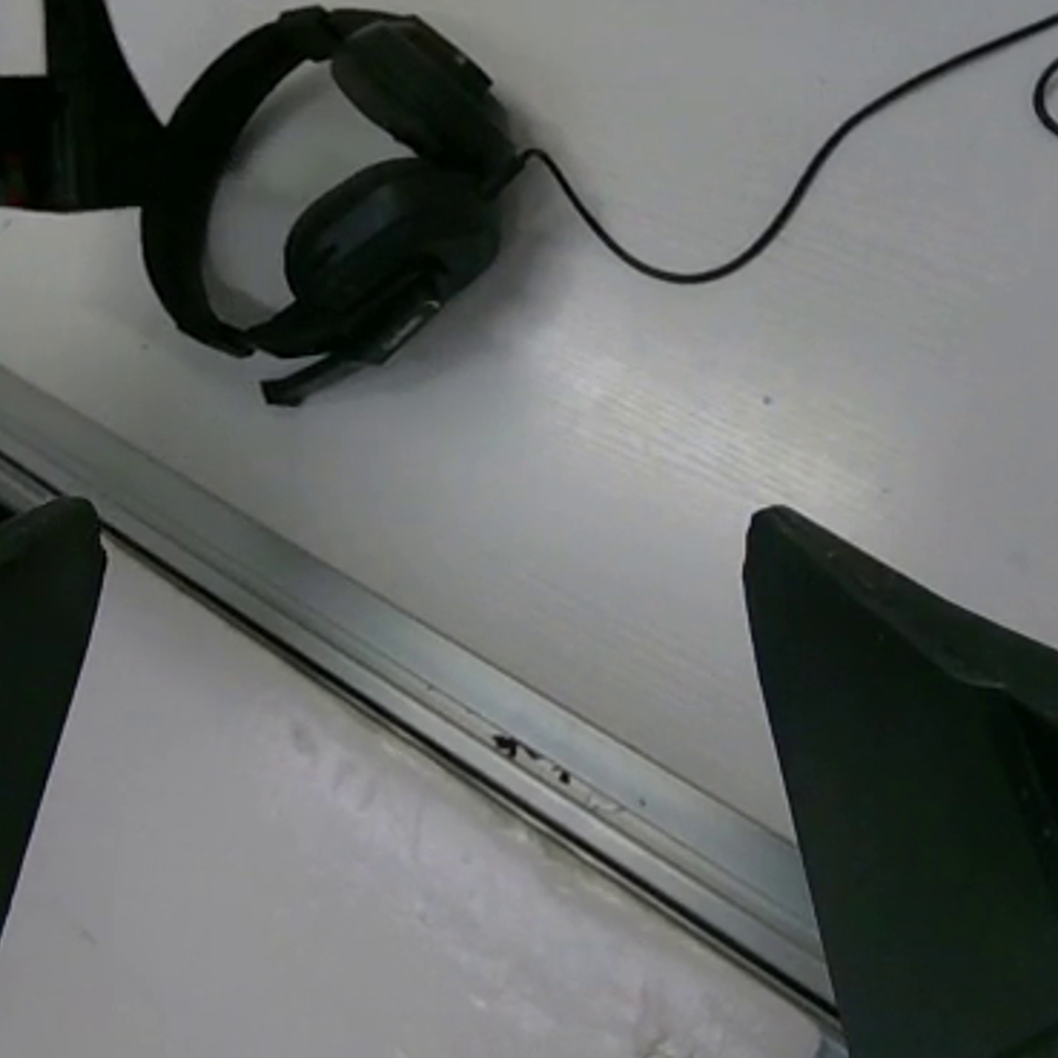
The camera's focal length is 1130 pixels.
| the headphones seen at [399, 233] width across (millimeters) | 178 |
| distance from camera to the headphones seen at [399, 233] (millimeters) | 428 |
